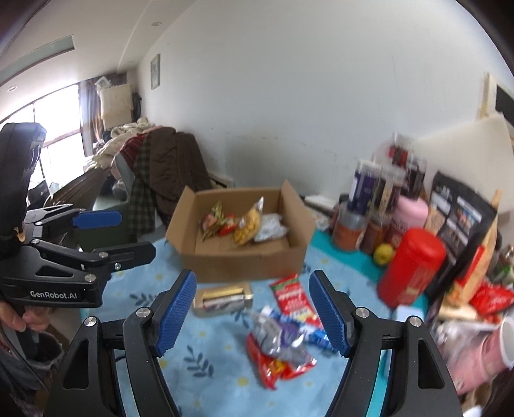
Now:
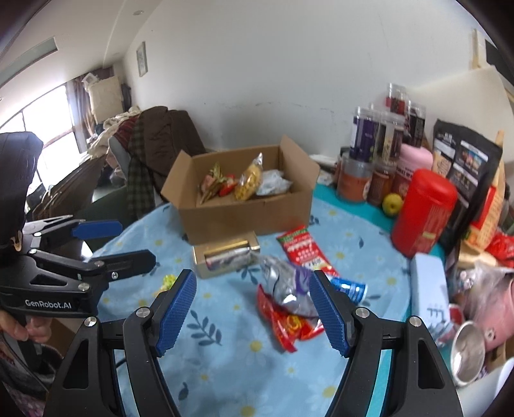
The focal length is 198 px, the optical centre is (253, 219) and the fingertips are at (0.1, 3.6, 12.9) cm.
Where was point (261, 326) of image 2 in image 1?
[248, 365]
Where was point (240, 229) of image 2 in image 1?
[237, 275]
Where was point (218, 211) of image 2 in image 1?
[218, 258]
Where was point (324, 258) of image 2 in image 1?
[311, 308]
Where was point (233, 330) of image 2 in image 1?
[224, 366]
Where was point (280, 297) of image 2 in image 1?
[266, 350]
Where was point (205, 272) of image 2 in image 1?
[202, 313]
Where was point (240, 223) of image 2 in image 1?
[237, 269]
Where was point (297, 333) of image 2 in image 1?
[279, 374]
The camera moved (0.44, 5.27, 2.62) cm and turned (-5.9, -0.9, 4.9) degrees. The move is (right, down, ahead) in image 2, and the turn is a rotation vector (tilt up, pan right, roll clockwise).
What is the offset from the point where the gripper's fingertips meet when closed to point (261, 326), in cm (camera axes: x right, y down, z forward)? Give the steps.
Same point in image 1: (248, 365)
Lens distortion: too large to triangulate
Estimated depth ~ 23.3 cm
Right of the camera ~ 1.0 cm
Down from the camera ~ 14.1 cm
From the fingertips = (right, down, depth) - fingertips = (1.0, 14.1, 23.3) - (0.1, 3.6, 12.9) = (0.9, 10.5, 10.4) cm
Between the fingers? no
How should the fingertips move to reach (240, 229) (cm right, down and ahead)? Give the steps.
Same point in image 1: (237, 275)
Lens distortion: too large to triangulate
Estimated depth ~ 35.0 cm
Right of the camera = (x - centre x) * depth / focal length = (240 - 253) * 35.0 / 198 = -2.3 cm
Down from the camera = (y - centre y) * depth / focal length = (229 - 219) * 35.0 / 198 = 1.8 cm
From the fingertips = (right, down, depth) - fingertips = (-2.3, 1.8, 35.0) - (0.1, 3.6, 12.9) = (-2.4, -1.8, 22.1) cm
Between the fingers? no
